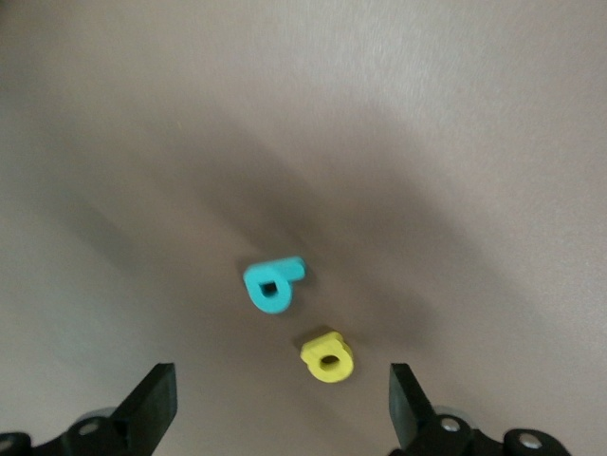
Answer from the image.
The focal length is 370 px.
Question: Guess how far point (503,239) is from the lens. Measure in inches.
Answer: About 6.9 inches

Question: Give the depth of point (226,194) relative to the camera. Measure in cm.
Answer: About 18.3 centimeters

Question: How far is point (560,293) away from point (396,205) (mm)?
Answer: About 92 millimeters

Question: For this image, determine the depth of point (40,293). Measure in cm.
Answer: About 21.4 centimeters

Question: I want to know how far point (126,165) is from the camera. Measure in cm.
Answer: About 18.4 centimeters

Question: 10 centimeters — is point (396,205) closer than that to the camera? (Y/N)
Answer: N

